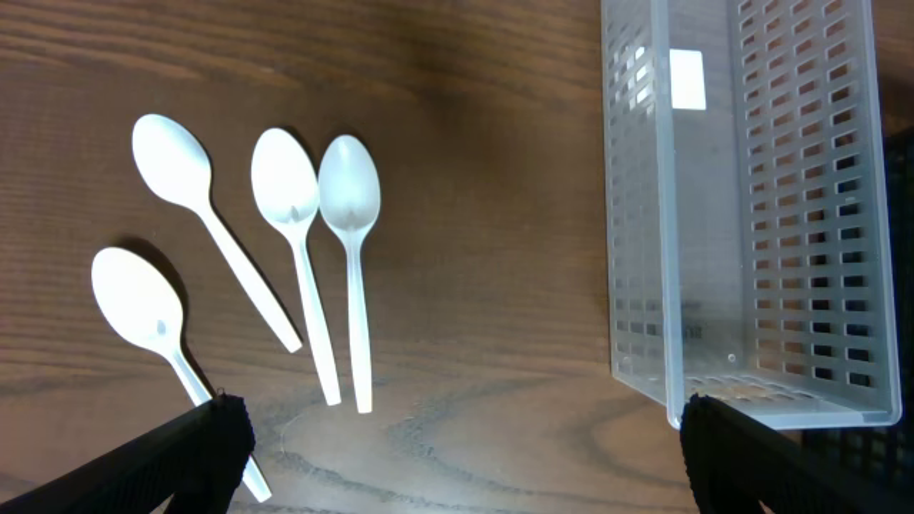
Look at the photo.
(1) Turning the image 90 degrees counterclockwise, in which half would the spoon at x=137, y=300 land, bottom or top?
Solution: Bottom.
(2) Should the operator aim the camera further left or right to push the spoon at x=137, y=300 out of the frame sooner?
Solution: Right.
